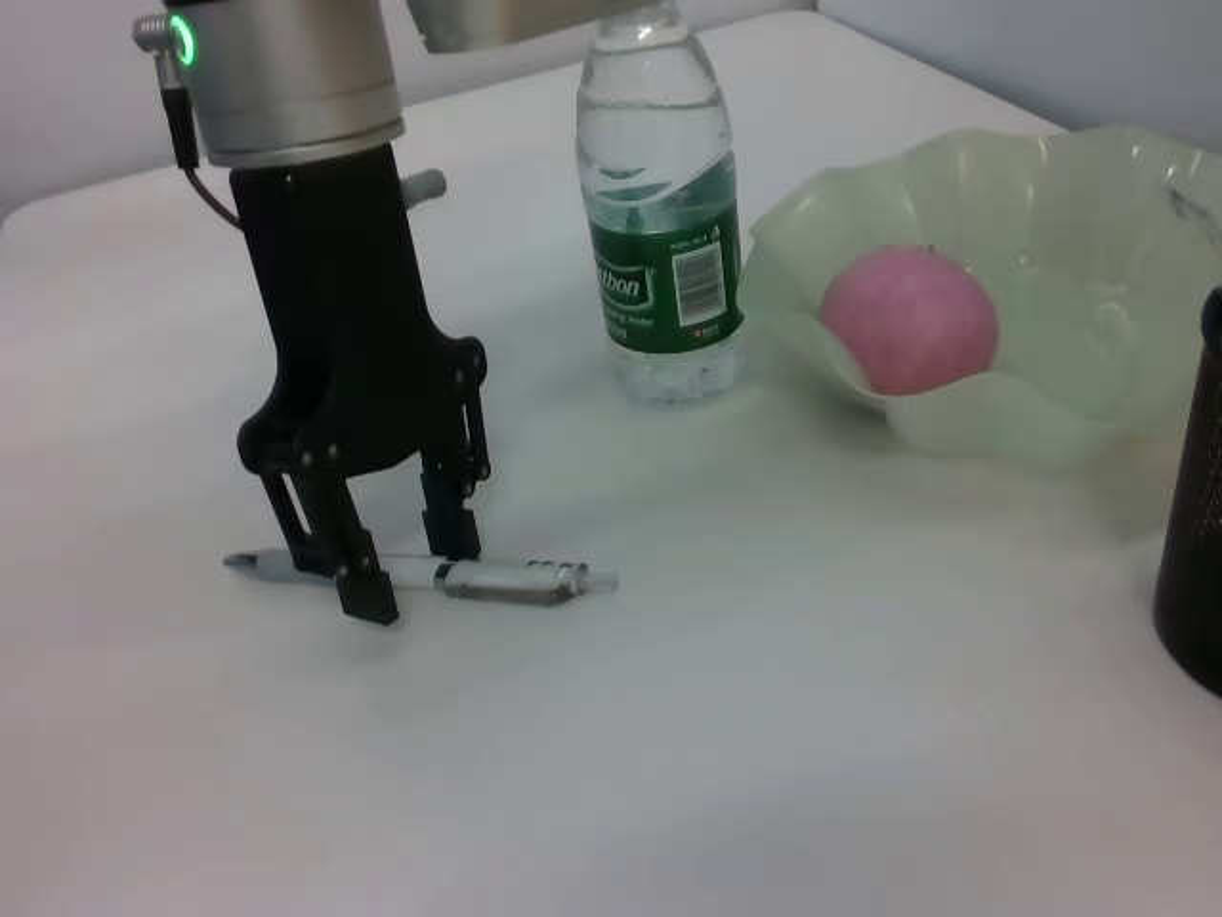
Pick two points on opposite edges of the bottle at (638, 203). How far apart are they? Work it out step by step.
True size ≈ 5.8 cm
Opposite edges: (584, 210), (736, 191)
Apparent size = √((736 - 584)² + (210 - 191)²) = 153 px
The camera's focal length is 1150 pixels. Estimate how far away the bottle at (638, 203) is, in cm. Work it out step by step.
Distance = focal length × true size / apparent size = 1150 × 5.8 / 153 = 43.6 cm
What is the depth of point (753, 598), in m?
0.386
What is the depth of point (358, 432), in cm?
34.4
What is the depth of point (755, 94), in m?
0.761
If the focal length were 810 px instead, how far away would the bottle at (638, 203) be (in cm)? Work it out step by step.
Distance = focal length × true size / apparent size = 810 × 5.8 / 153 = 30.7 cm
